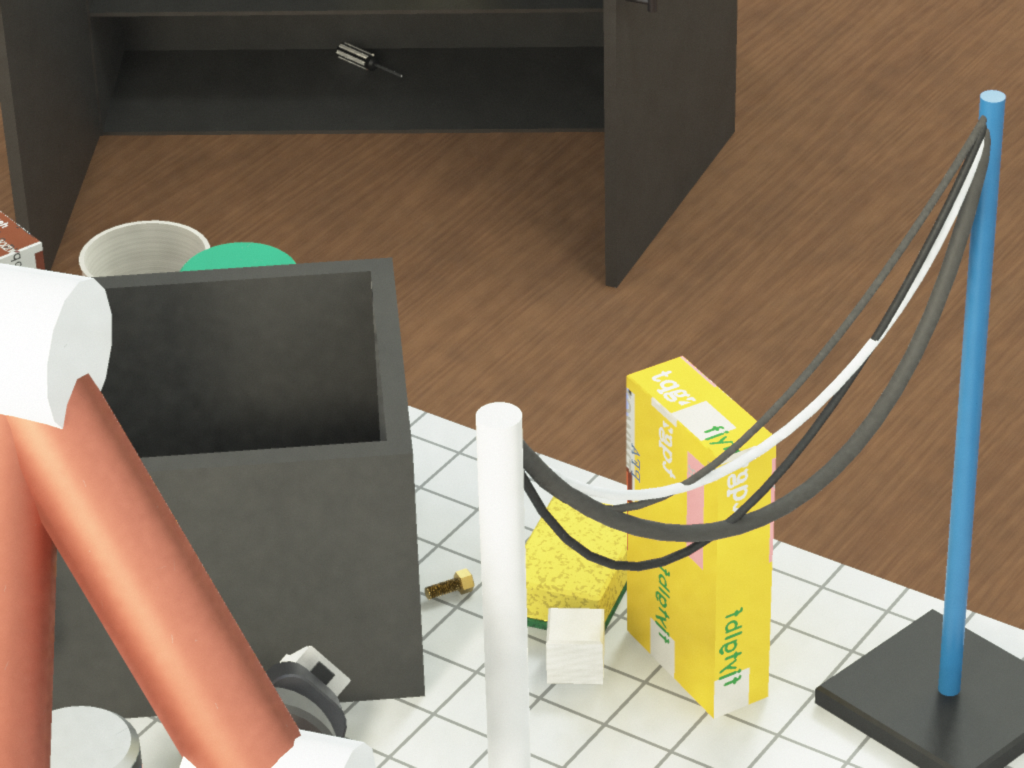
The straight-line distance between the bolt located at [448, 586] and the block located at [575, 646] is 11 cm.
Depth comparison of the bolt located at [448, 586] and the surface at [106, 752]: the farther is the bolt located at [448, 586].
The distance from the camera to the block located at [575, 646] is 176 cm.
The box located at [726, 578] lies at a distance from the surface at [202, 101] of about 225 cm.
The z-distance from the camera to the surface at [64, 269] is 354 cm.
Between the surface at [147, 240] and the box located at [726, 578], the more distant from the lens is the surface at [147, 240].
